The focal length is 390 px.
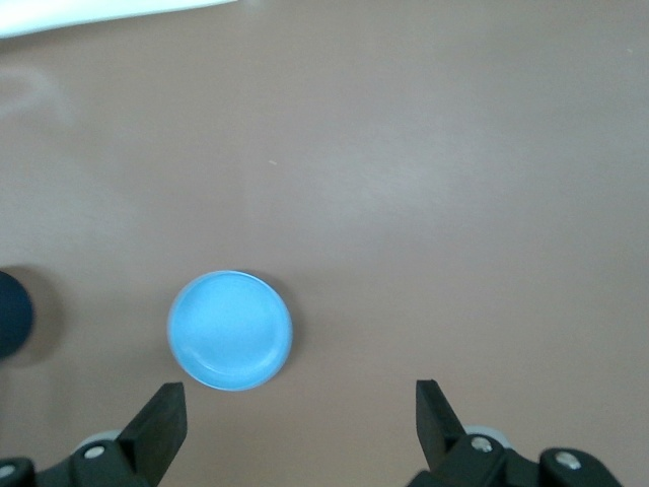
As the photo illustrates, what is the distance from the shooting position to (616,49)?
616 mm

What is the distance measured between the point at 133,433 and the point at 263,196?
54.8 cm

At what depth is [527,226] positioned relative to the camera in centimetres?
64.0

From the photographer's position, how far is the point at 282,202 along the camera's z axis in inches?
25.34

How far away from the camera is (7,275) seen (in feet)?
2.093

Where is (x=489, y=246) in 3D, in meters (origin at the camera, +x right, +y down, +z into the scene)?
(0.267, 0.002, 0.644)

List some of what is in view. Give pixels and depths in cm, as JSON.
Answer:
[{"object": "blue plate", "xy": [230, 329], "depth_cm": 65.6}]

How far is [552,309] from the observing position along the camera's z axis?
0.650 meters

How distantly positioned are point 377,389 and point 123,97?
2.102 ft

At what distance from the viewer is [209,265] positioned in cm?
65.4

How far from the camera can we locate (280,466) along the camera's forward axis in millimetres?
677

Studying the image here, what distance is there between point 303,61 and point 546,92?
1.285 feet

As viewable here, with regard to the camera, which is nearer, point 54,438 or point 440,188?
point 440,188

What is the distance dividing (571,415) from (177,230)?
0.734m

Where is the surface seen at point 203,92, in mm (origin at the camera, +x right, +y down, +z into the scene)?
(-200, -247, 632)

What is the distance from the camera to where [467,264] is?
64.6cm

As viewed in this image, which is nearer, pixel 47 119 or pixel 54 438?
pixel 47 119
